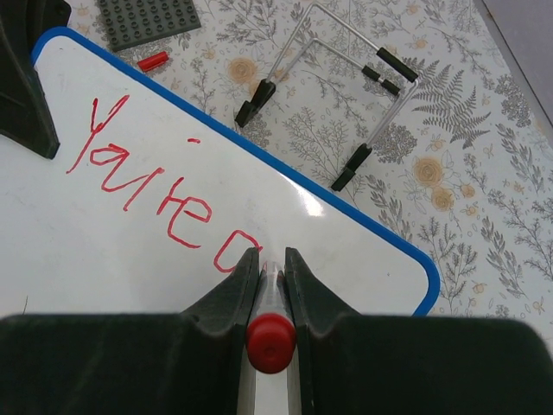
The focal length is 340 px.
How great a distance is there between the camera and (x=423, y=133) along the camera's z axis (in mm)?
462

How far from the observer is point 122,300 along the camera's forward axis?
0.724 ft

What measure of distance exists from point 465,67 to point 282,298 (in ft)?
1.73

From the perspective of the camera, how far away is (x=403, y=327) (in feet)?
0.11

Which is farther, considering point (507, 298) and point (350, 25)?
point (350, 25)

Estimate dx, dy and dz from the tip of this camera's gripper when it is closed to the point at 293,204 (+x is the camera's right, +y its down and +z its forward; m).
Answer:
(0.011, -0.023, 0.056)

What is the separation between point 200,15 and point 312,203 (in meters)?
0.42

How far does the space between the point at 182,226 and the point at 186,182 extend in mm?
28

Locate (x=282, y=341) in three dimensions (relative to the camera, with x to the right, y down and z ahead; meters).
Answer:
(0.001, 0.028, 0.072)

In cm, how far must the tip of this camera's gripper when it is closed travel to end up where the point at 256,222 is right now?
6.1

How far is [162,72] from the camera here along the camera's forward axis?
1.530 ft

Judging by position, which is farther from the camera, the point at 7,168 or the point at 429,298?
the point at 7,168

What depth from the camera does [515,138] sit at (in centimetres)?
46.5

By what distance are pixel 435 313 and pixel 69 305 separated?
390 mm

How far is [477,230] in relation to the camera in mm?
438

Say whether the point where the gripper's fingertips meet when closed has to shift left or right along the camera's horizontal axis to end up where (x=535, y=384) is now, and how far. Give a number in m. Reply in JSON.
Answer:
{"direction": "right", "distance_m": 0.025}

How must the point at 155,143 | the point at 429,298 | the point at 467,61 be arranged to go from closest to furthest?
the point at 429,298, the point at 155,143, the point at 467,61

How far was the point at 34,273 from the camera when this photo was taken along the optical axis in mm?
229

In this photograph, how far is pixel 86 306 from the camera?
22.4cm

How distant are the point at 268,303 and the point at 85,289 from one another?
188 mm

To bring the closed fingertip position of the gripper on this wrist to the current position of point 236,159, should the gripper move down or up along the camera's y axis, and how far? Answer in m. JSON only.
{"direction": "up", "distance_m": 0.051}

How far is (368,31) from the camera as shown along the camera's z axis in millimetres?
490

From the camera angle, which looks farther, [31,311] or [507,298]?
[507,298]

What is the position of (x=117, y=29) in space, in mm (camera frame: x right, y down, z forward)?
(-222, -253, 469)

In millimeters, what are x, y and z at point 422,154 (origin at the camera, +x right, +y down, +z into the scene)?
(196, -77, 456)

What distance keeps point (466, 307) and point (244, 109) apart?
371 millimetres

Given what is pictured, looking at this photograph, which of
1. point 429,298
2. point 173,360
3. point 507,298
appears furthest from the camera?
point 507,298
